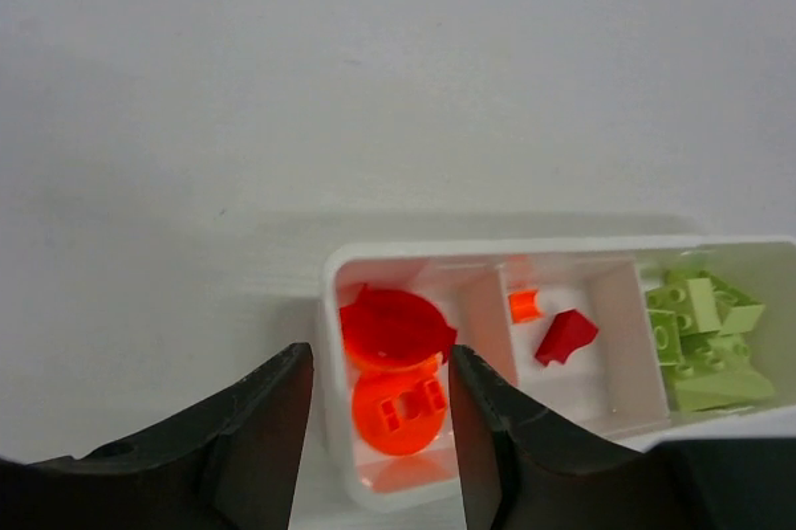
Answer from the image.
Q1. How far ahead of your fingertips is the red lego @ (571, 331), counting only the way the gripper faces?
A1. About 79 mm

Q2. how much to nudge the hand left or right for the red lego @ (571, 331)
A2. Right by 93 mm

